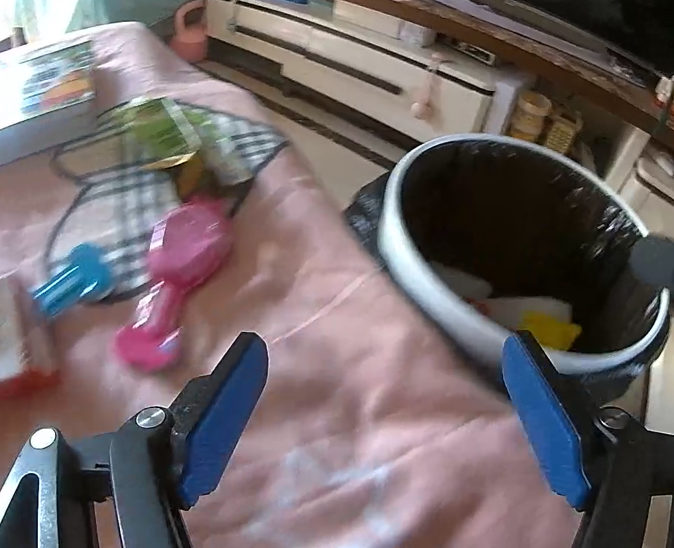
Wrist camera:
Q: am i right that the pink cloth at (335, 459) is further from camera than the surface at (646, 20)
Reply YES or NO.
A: NO.
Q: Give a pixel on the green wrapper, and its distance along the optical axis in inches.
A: (162, 127), 9.8 inches
